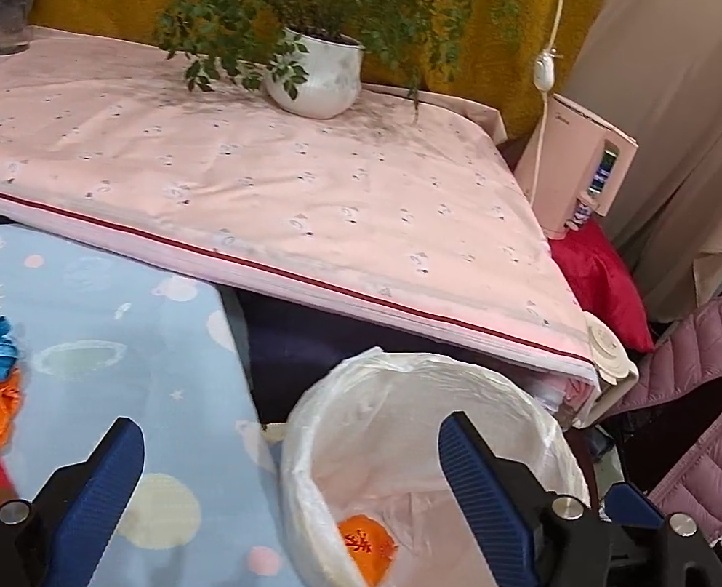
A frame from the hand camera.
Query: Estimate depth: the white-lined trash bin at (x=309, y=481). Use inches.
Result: Around 9.7 inches.
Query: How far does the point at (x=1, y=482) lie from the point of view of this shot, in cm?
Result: The camera is 17.9 centimetres from the point at (x=1, y=482).
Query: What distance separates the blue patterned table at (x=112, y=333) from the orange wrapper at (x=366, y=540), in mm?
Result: About 333 millimetres apart.
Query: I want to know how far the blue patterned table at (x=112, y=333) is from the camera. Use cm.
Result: I'd estimate 30.6 centimetres.
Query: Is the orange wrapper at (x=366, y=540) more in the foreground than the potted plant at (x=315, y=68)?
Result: yep
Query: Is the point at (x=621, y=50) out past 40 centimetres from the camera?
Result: yep
